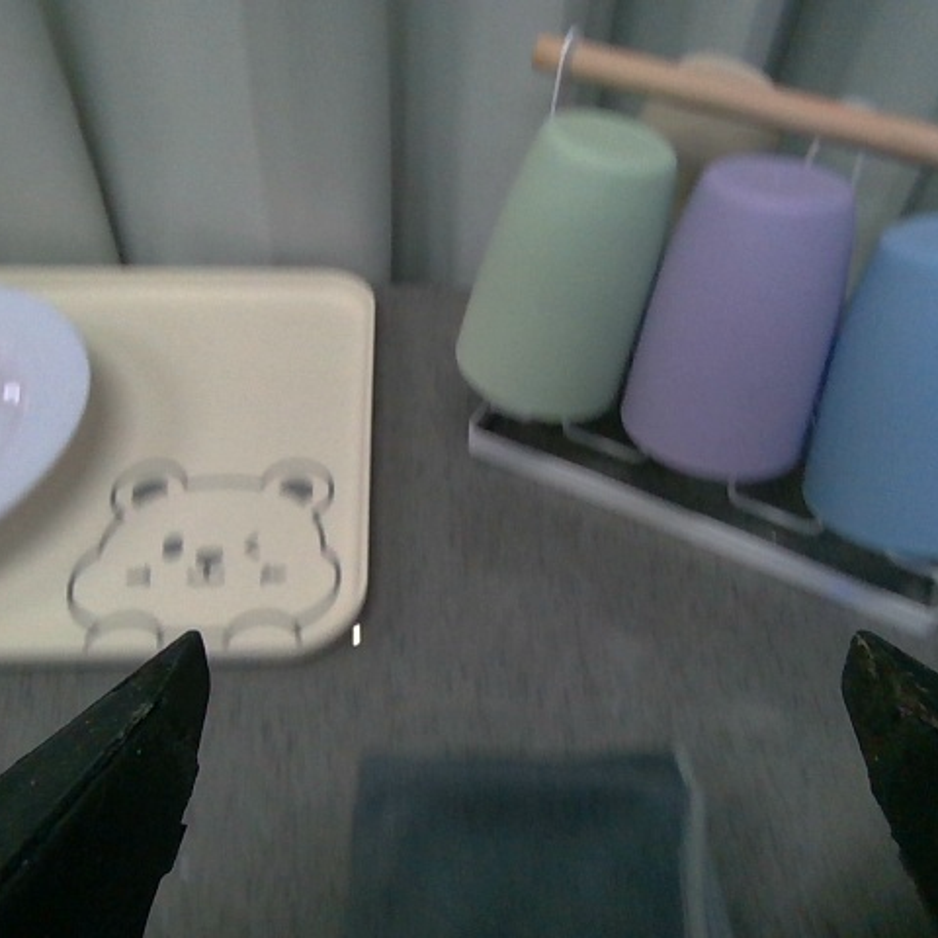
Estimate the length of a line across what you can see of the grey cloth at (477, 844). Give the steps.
Physical span ≈ 11.6 cm
Endpoints: (352, 844), (706, 844)
Span in the image = 706 − 352 = 354 px
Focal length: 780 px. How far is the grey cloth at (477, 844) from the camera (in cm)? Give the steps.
Depth = focal length × physical span / span in the image = 780 × 11.6 / 354 = 25.6 cm
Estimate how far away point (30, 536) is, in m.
0.35
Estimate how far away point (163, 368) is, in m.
0.44
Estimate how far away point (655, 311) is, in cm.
30.5
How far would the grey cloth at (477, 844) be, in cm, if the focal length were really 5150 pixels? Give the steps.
Depth = focal length × physical span / span in the image = 5150 × 11.6 / 354 = 168.8 cm
